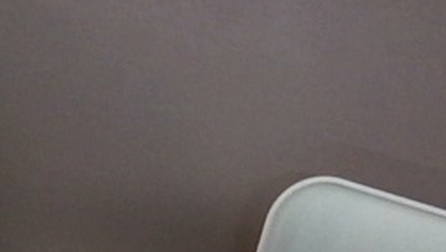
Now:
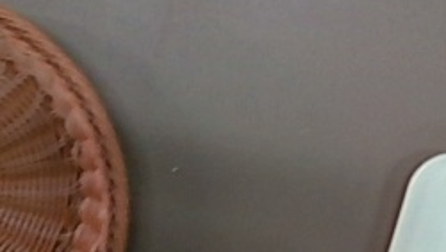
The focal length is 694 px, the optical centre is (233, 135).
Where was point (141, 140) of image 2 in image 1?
out of view
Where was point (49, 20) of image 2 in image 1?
out of view
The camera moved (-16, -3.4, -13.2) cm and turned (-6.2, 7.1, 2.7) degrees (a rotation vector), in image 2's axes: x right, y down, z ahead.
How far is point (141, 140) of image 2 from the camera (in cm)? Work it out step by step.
In image 1: out of view, so can't triangulate
Depth by eye: about 51.2 cm
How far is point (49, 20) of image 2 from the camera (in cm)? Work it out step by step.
In image 1: out of view, so can't triangulate
Depth by eye: about 49.6 cm
